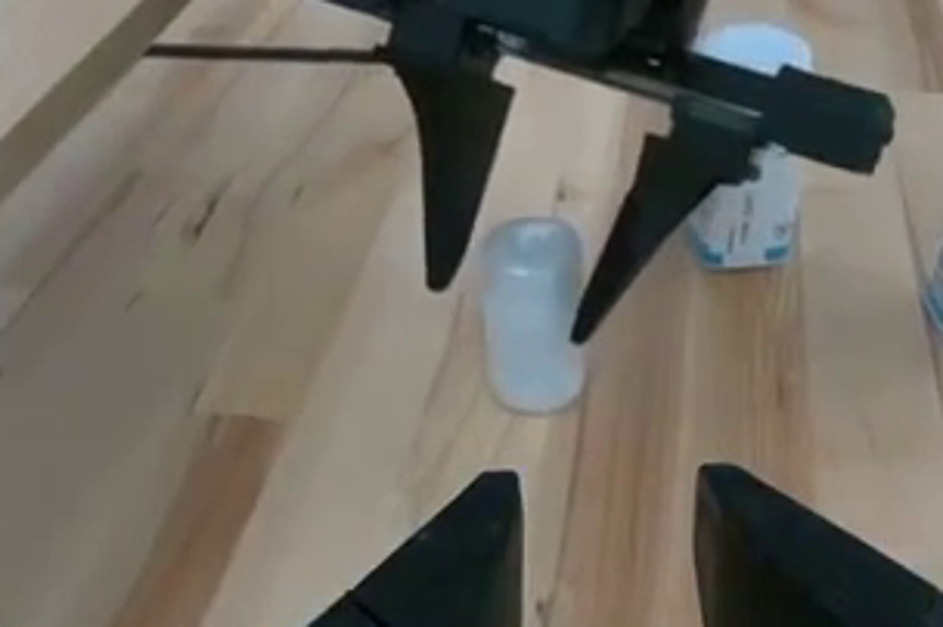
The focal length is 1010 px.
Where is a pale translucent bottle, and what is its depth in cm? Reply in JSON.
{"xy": [535, 249], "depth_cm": 31.8}
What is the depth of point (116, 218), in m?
0.45
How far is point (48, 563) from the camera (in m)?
0.31
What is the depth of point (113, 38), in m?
0.25
